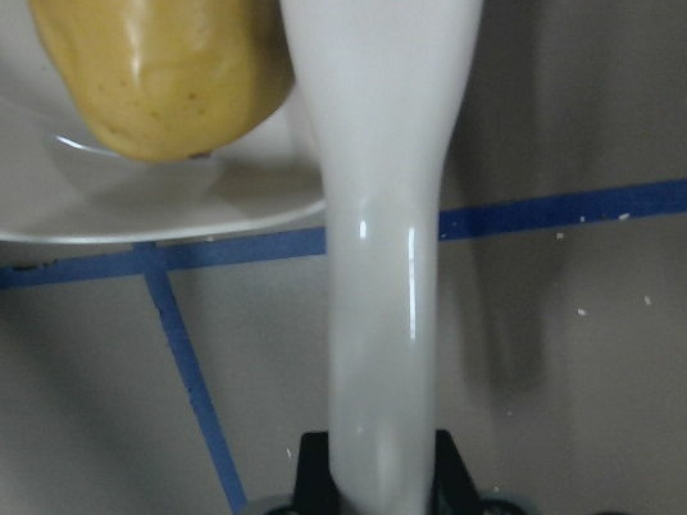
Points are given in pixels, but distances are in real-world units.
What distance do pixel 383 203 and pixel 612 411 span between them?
5.31 inches

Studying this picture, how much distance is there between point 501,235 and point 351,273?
81 millimetres

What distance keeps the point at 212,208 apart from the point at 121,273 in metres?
0.068

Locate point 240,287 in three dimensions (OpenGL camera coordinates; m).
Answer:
(-0.037, -0.011, -0.214)

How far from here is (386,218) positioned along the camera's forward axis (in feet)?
0.376

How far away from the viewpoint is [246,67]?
0.131m

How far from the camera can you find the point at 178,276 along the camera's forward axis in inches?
8.59

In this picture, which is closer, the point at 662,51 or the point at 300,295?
the point at 662,51

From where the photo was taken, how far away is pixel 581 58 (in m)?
0.158

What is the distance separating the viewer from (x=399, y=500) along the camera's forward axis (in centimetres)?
12.4

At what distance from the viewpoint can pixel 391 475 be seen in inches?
4.85

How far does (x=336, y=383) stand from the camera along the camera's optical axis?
0.125m

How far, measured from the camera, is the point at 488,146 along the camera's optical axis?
0.173 meters

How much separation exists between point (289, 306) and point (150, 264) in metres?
0.054

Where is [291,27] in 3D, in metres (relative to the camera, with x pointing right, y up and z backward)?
(-0.010, 0.043, -0.112)

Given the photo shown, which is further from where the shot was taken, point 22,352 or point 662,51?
point 22,352

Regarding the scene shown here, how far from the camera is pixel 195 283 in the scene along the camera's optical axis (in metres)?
0.218

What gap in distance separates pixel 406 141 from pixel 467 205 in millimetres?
75

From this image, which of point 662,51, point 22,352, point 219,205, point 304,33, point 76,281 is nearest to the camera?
point 304,33

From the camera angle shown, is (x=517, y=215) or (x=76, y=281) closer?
(x=517, y=215)

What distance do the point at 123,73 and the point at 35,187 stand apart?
0.078 meters

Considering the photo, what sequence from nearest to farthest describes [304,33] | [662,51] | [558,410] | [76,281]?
[304,33]
[662,51]
[558,410]
[76,281]

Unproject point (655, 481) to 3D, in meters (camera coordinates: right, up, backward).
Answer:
(0.108, -0.078, -0.209)
